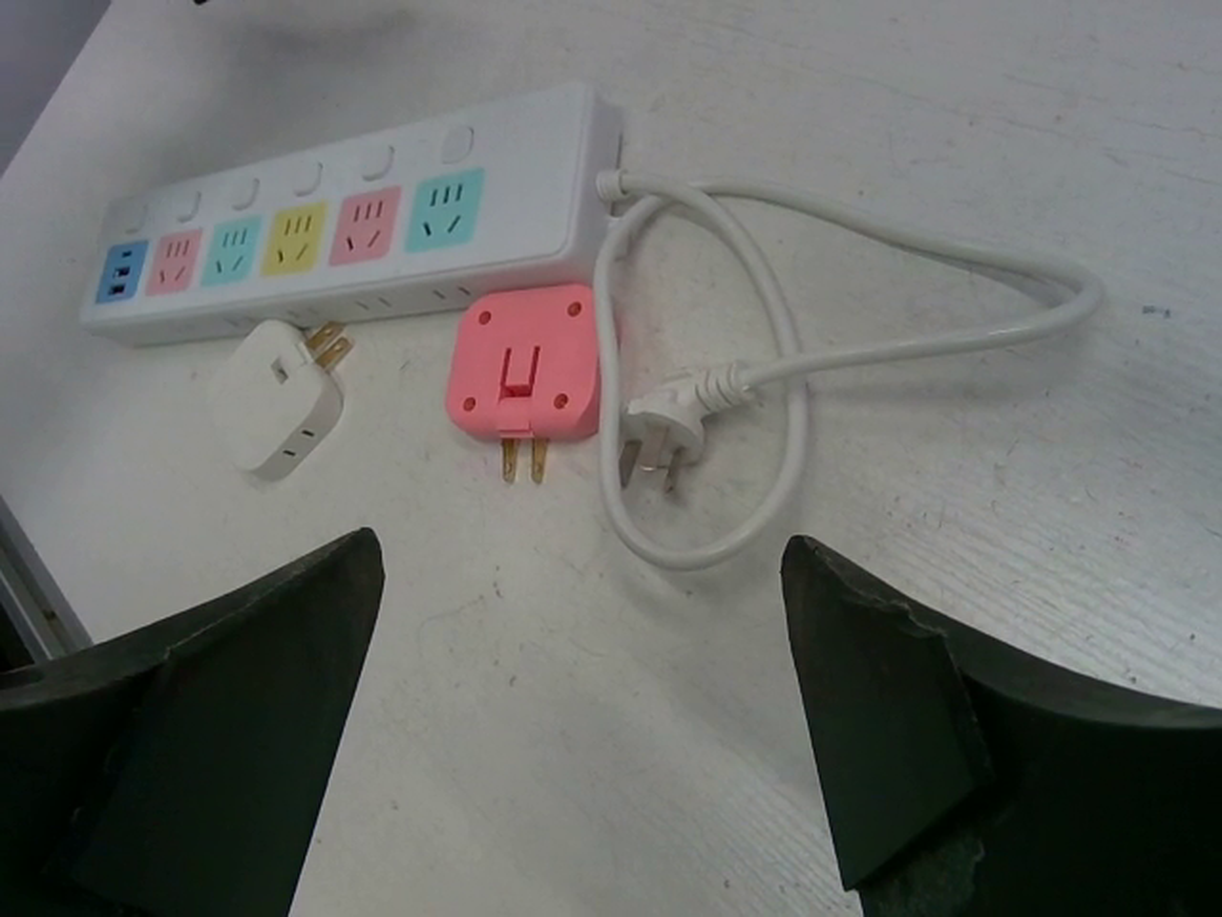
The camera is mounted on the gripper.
Question: If the pink plug @ (524, 367) and the white plug @ (273, 400) traded places, would the white plug @ (273, 400) end up to the left or right of the pink plug @ (524, 367)? Format: JSON
Answer: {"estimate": "right"}

Question: Working left-to-right across the frame, which of the pink plug @ (524, 367) and the white plug @ (273, 400) gets handled last, the pink plug @ (524, 367) or the white plug @ (273, 400)? Format: JSON
Answer: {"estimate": "the pink plug"}

